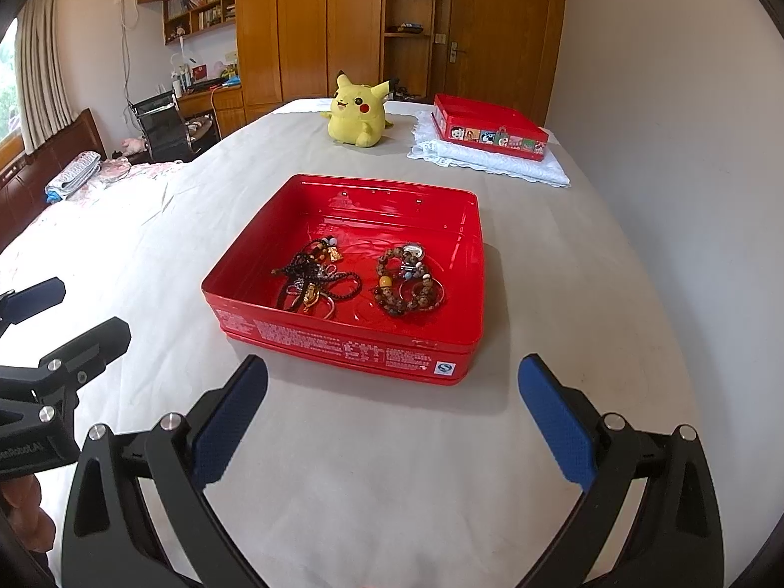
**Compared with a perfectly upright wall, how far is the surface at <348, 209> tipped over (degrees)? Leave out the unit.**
10

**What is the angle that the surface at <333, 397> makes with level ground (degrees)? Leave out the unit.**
0

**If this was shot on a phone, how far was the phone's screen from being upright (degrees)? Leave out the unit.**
49

